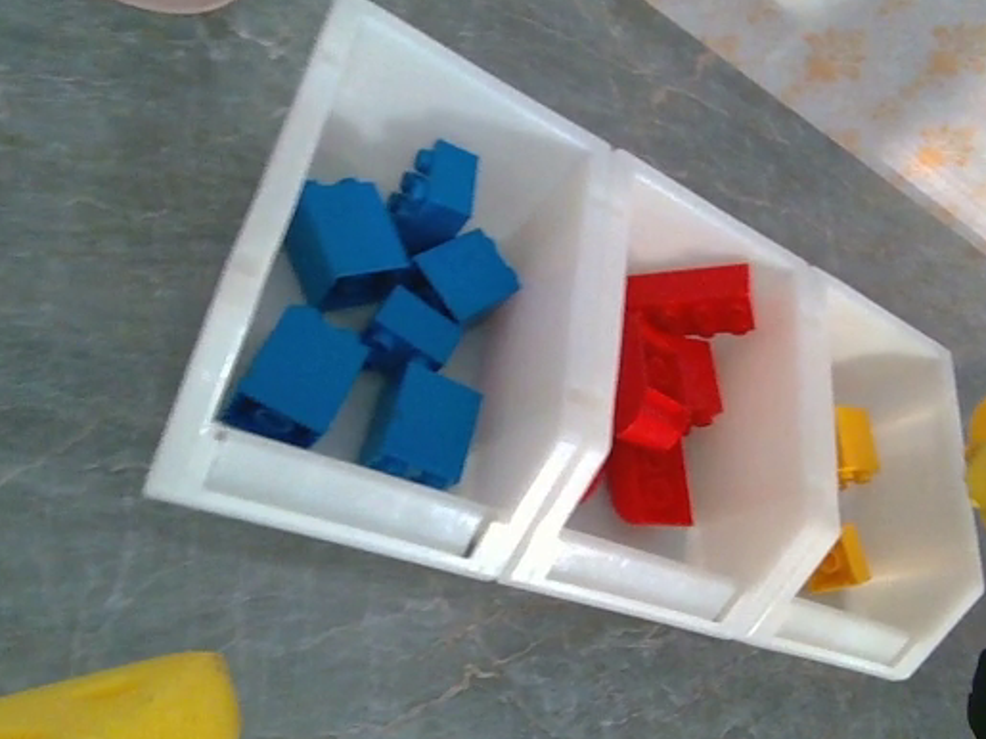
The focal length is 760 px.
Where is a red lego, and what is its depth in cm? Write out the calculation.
Location: (701, 301)
Endpoints: (686, 270), (691, 333)
Apparent span = √((691 - 686)² + (333 - 270)²) = 63 px
Physical span ≈ 3.1 cm
Depth = focal length · physical span / apparent span = 760 · 3.1 / 63 = 37.4 cm
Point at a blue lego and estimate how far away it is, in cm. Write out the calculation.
Location: (293, 389)
Endpoints: (256, 357), (339, 405)
Apparent span = √((339 - 256)² + (405 - 357)²) = 96 px
Physical span ≈ 3.1 cm
Depth = focal length · physical span / apparent span = 760 · 3.1 / 96 = 24.5 cm
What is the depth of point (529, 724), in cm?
29.6
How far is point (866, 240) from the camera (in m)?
0.59
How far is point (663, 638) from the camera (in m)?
0.35
